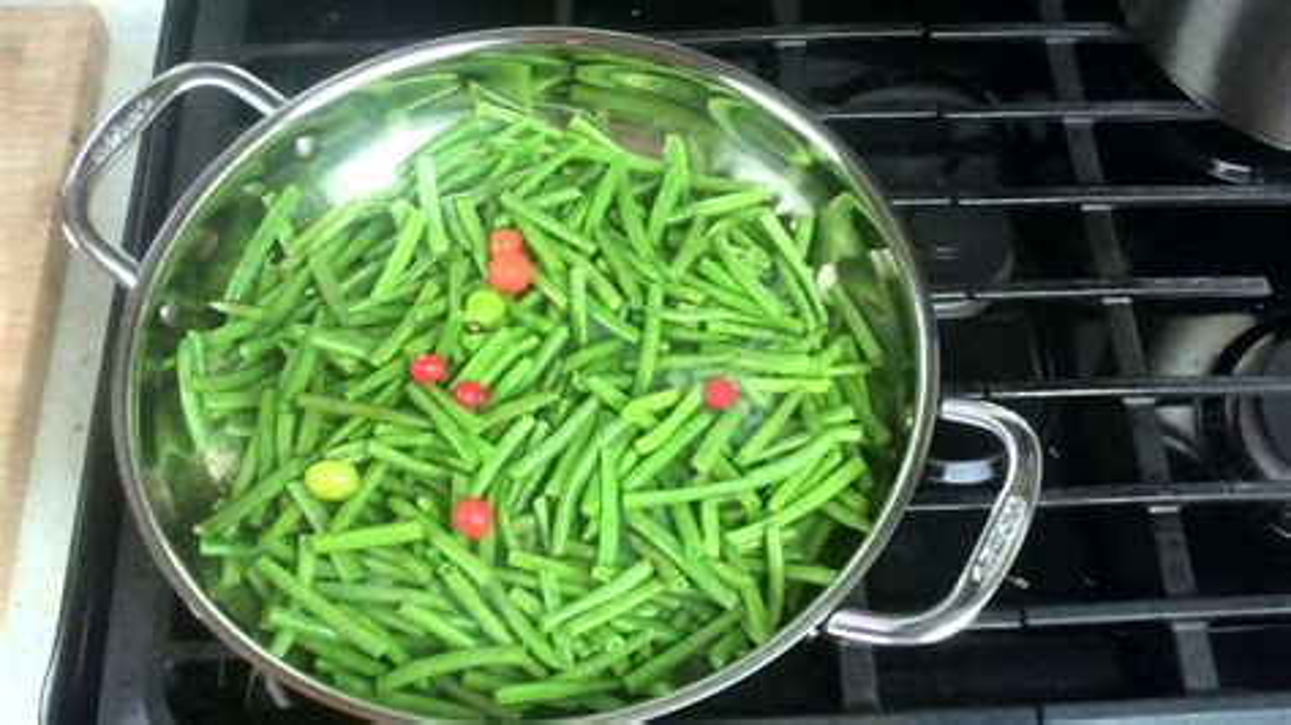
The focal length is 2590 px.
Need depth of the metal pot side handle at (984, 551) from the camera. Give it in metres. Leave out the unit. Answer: 0.961
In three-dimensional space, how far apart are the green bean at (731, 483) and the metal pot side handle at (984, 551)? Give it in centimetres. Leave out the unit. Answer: 12.3
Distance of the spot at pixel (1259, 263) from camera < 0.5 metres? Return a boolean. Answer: false
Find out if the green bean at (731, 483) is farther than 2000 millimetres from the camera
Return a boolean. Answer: false
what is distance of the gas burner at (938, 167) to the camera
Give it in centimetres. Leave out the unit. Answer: 115.9
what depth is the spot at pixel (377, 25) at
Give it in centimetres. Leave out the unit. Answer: 119.6
